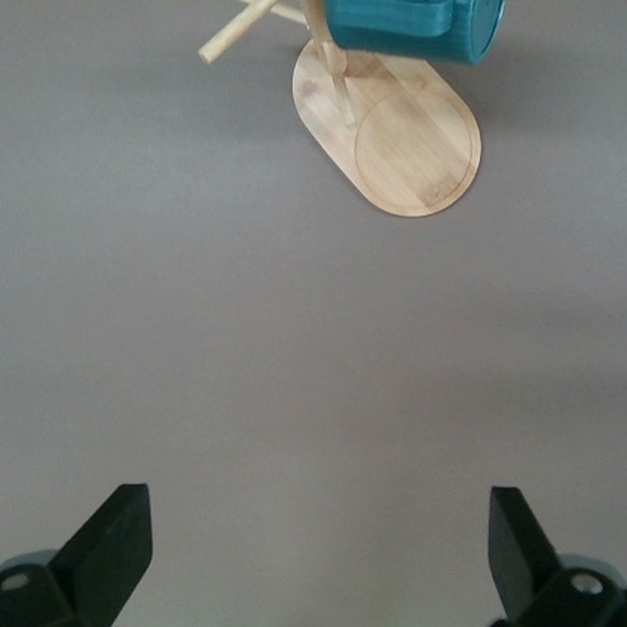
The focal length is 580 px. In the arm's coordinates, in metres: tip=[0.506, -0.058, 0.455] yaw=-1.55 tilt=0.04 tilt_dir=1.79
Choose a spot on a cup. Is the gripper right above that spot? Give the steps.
Cup: at (413, 5)
Spot straight below the gripper: (363, 319)
Gap right in the image ≈ 0.041 m
Gap up in the image ≈ 0.219 m
Image right, in the arm's axes = (cos(yaw), sin(yaw)) = (cos(-1.55), sin(-1.55)) = (0.021, -1.000)
Image up, in the arm's axes = (-sin(yaw), cos(yaw)) = (1.000, 0.021)
Move = gap right × image right + gap up × image up = 0.041 × (0.021, -1.000) + 0.219 × (1.000, 0.021) = (0.220, -0.036) m
Target = tip + move = (0.506, -0.058) + (0.220, -0.036) = (0.726, -0.094) m
Distance to move = √(0.220² + (-0.036)²) = 0.223 m
Lined up (within 0.02 m)? 0.223 ≥ 0.02, so no
